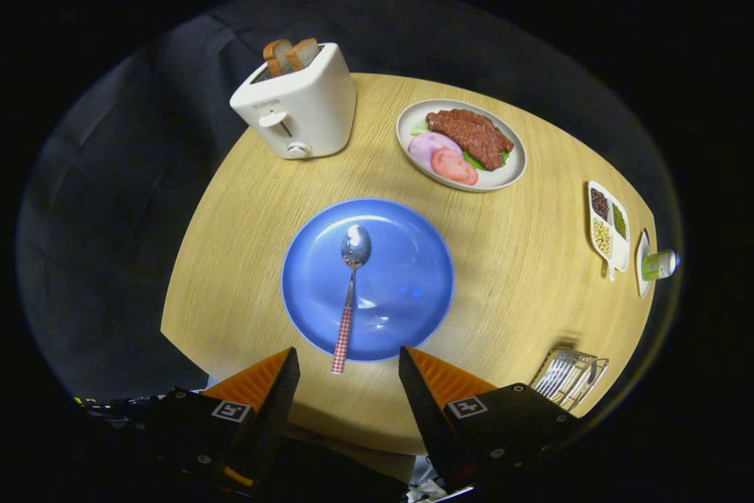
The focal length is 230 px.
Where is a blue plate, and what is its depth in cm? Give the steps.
Pixel: (405, 276)
Edge pixels: (281, 280), (454, 280)
Apparent span = 454 - 281 = 173 px
Physical span ≈ 20.3 cm
Depth = focal length × physical span / apparent span = 230 × 20.3 / 173 = 27.0 cm
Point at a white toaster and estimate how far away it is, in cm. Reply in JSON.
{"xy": [296, 105], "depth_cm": 19.7}
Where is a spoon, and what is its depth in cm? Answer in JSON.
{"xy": [355, 243], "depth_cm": 27.4}
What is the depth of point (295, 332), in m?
0.29
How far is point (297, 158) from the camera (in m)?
0.34
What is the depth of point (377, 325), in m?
0.26
